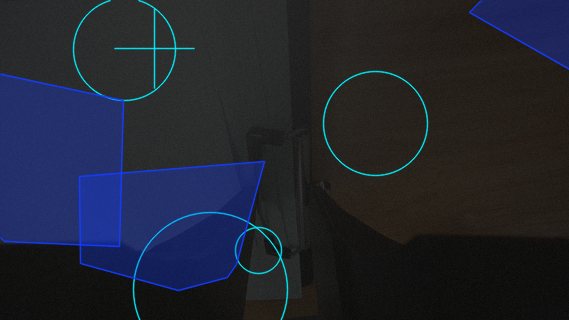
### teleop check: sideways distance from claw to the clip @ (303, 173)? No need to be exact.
11 mm to the right.

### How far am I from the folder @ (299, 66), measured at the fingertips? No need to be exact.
67 mm.

